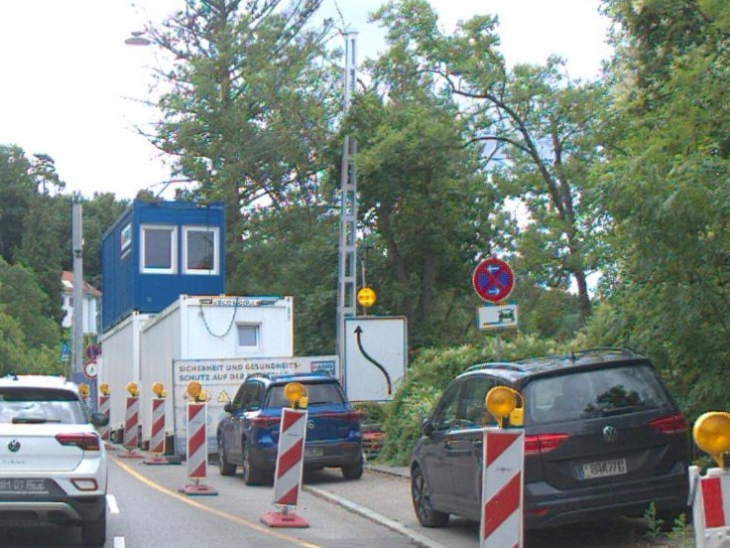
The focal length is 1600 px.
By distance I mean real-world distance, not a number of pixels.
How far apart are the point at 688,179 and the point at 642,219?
702mm

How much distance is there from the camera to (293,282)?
135ft

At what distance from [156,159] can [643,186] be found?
128ft

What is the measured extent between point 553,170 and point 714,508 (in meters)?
26.6

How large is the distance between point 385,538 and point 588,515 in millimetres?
3375

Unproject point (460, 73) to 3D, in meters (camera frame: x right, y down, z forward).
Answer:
(1.87, -3.77, 32.43)

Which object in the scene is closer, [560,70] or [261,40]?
[560,70]

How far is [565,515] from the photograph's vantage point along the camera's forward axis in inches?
552

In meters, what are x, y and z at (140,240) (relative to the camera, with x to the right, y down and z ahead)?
(-5.81, -0.84, 41.36)

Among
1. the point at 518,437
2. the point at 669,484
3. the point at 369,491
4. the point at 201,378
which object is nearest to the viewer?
the point at 518,437

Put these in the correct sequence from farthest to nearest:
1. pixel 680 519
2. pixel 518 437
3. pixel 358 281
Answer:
pixel 358 281, pixel 680 519, pixel 518 437

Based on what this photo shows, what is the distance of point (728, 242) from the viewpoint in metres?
19.5

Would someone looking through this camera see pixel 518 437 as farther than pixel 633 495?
No

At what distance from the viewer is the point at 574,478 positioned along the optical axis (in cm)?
1166

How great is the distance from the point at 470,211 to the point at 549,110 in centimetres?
630

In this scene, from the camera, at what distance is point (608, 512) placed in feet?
46.3

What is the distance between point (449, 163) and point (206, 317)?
7646 mm

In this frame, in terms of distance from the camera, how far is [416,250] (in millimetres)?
40960

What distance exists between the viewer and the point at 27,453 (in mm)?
14009

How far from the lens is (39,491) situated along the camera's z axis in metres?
14.0

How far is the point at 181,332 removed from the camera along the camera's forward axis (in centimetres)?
3417

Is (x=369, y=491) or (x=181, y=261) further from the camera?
(x=181, y=261)

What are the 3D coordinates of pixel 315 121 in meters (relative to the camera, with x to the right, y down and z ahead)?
(-1.21, -3.53, 39.41)
